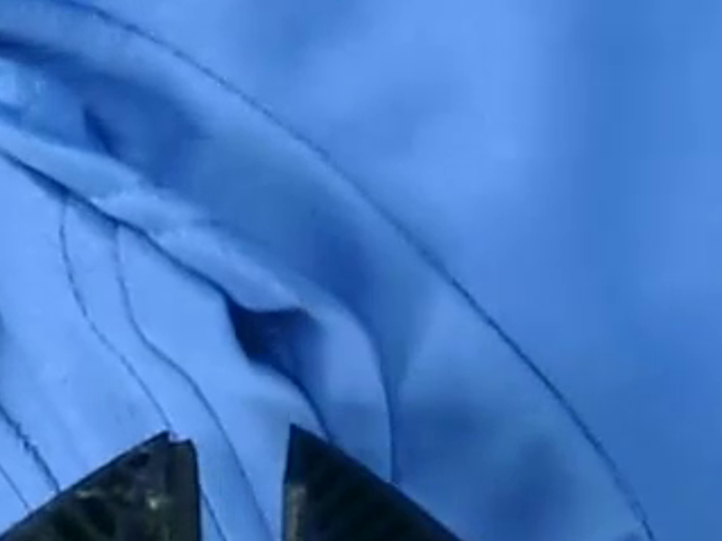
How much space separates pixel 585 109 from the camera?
0.123 meters

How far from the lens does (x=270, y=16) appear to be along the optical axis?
12.0 centimetres

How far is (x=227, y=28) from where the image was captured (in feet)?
0.393

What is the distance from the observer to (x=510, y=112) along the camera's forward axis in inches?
4.86

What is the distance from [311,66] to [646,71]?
0.038 m

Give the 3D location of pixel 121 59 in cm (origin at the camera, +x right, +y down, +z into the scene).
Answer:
(-2.8, -2.5, 12.0)

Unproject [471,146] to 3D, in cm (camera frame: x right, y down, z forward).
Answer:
(1.3, -1.5, 12.4)

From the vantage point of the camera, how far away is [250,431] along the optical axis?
13.5 cm

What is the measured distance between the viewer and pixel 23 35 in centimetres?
11.8

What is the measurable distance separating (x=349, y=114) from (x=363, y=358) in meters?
0.031

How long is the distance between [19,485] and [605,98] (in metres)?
0.094

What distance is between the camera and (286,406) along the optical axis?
13.3cm

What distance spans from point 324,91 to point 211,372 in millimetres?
38

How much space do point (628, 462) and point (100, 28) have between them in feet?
0.285

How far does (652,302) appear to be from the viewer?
0.130 meters

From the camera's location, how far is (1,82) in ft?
0.388

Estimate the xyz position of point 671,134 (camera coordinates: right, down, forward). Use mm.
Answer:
(35, -15, 124)
